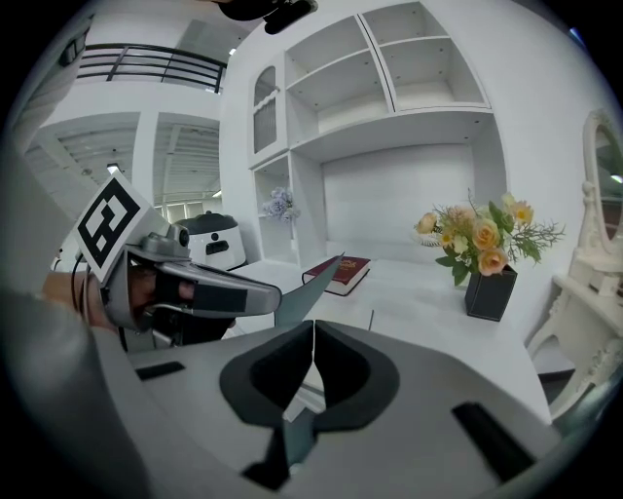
Query: Which is closer to where the photo was taken from, the point at x=334, y=130 or the point at x=299, y=172?
A. the point at x=334, y=130 B. the point at x=299, y=172
Result: A
Query: Tell me how far into the scene the point at x=340, y=218 sits, measured from the camera.
A. 0.752 m B. 0.371 m
Result: A
Query: Say how far the point at x=299, y=172 is from the point at x=334, y=130.
A. 0.162 m B. 0.078 m C. 0.113 m D. 0.234 m
Result: D
Query: Estimate how far the point at x=407, y=339 lies from the point at x=251, y=122 in the physical scene.
A. 0.658 m B. 1.753 m C. 1.074 m
Result: C
Query: dist the point at x=316, y=306 to the point at x=353, y=290?
A. 0.028 m B. 0.013 m C. 0.127 m D. 0.060 m
Result: C
